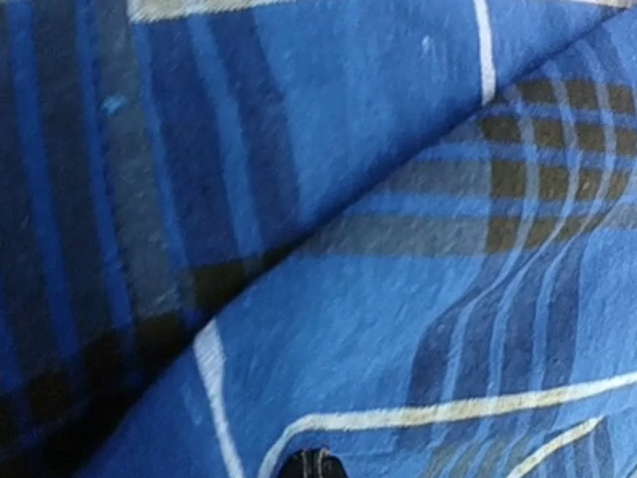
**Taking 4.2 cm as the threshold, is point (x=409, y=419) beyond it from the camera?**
yes

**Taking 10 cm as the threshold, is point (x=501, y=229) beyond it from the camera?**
no

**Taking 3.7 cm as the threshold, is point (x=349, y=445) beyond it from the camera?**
yes

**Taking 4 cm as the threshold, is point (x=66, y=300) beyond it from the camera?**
yes

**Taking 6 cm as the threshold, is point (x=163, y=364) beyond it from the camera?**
yes

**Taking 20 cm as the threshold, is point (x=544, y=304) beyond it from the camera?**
no

